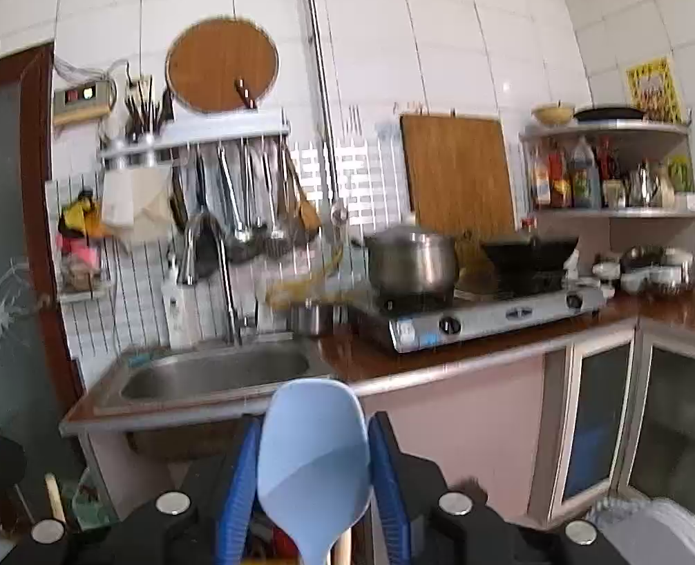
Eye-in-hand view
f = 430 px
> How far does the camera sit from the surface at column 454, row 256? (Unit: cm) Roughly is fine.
109 cm
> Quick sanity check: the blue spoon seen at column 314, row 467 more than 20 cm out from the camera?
No
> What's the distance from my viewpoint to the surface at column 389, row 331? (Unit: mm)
935 mm
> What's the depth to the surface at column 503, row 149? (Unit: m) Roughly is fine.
1.53 m
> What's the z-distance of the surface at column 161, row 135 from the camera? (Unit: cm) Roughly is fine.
115 cm
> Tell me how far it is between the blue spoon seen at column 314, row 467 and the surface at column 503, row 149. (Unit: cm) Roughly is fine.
165 cm
